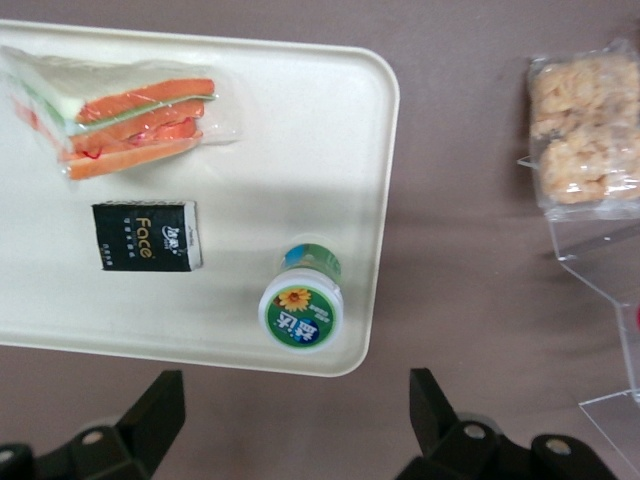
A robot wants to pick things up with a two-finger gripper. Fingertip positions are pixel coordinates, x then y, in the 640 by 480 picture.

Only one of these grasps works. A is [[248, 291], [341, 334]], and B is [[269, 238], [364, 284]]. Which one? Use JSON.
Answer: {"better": "A", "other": "slips"}

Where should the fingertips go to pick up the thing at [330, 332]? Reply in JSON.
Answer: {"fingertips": [[251, 286], [356, 307]]}

